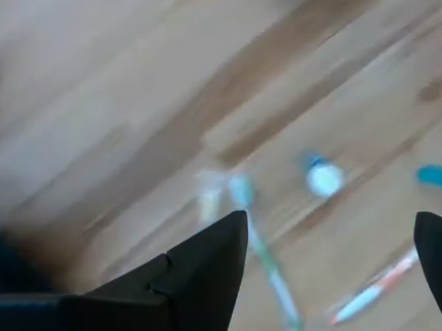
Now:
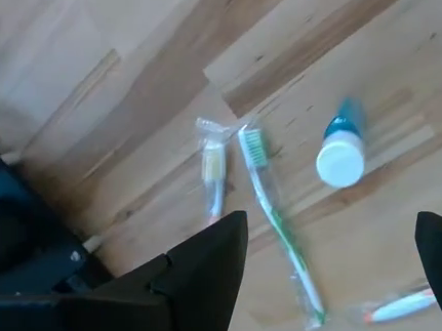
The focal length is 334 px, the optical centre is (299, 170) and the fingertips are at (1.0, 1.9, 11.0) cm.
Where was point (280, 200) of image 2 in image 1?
[263, 230]
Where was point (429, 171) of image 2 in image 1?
[362, 197]
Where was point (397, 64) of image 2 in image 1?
[335, 129]
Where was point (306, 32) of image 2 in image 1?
[276, 110]
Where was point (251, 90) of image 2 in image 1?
[239, 150]
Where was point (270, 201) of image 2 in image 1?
[256, 231]
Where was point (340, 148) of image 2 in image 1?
[325, 173]
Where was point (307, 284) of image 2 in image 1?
[286, 299]
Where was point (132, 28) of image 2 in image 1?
[142, 108]
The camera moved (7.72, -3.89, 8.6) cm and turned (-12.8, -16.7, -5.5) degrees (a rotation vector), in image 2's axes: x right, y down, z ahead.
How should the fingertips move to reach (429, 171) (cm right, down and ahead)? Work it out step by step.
In image 1: (362, 197)
Lens distortion: small
Corrected for the turn = (362, 197) rotated by (12.8, 16.7, 5.5) degrees = (473, 132)
Parallax in x = 473 - 429 = 44 px
Pixels from centre = 473 - 299 = 174 px
Depth = (focal length × move right - pixels from centre × move ahead) / parallax = (334 × 7.72 - 174 × 8.6) / 44 = (2578.48 - 1496.4) / 44 = 1082.08 / 44 = 24.6 cm
Right of the camera = (x - centre x) × depth / focal length = (429 - 299) × 24.6 / 334 = 9.6 cm
Down from the camera = (y - centre y) × depth / focal length = (171 - 170) × 24.6 / 334 = 0.1 cm
From the fingertips = (right, down, depth) - fingertips = (9.6, 0.1, 24.6) - (1.0, 1.9, 11.0) = (8.6, -1.8, 13.6) cm
If I closed now, would that point be between the fingertips? no
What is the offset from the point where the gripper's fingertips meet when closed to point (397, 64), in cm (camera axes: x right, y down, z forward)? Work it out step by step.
In image 1: (335, 129)
Lens distortion: small
Corrected for the turn = (335, 129) rotated by (12.8, 16.7, 5.5) degrees = (454, 52)
Parallax in x = 454 - 397 = 57 px
Pixels from centre = 454 - 299 = 155 px
Depth = (focal length × move right - pixels from centre × move ahead) / parallax = (334 × 7.72 - 155 × 8.6) / 57 = (2578.48 - 1333) / 57 = 1245.48 / 57 = 21.9 cm
Right of the camera = (x - centre x) × depth / focal length = (397 - 299) × 21.9 / 334 = 6.4 cm
Down from the camera = (y - centre y) × depth / focal length = (64 - 170) × 21.9 / 334 = -7.0 cm
From the fingertips = (right, down, depth) - fingertips = (6.4, -7.0, 21.9) - (1.0, 1.9, 11.0) = (5.4, -8.9, 10.9) cm
If I closed now, would that point be between the fingertips? no
